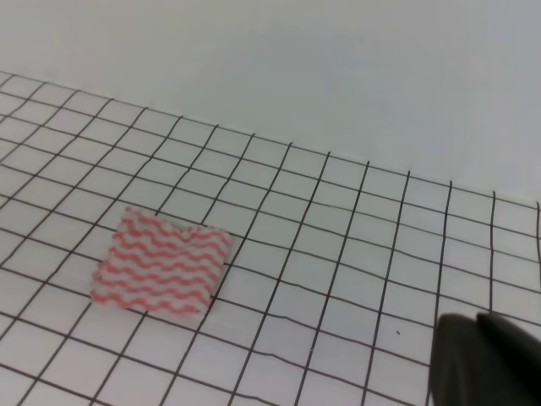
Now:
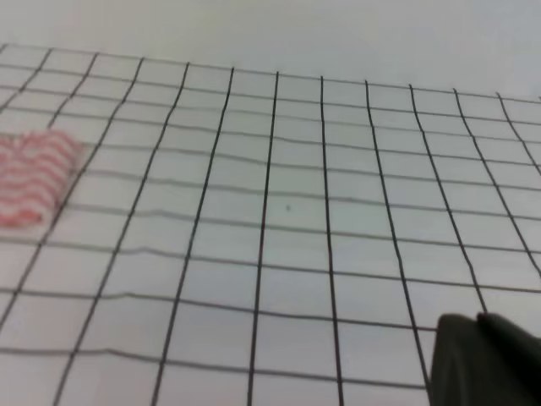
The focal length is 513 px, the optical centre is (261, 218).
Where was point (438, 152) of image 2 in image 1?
out of view
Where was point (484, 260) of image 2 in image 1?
out of view
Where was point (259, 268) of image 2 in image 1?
[365, 391]
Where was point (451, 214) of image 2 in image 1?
out of view
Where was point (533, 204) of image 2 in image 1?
out of view
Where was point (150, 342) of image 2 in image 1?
out of view
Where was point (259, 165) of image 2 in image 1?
[378, 278]
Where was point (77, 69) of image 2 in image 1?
[236, 150]
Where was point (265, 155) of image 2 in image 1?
[384, 266]
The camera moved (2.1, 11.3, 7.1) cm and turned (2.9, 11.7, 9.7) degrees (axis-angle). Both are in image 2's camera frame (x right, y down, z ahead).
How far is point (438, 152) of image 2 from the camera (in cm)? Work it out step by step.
In image 1: out of view, so can't triangulate
Estimated depth ≈ 47.0 cm
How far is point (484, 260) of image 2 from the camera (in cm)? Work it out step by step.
In image 1: out of view, so can't triangulate
Estimated depth ≈ 36.3 cm
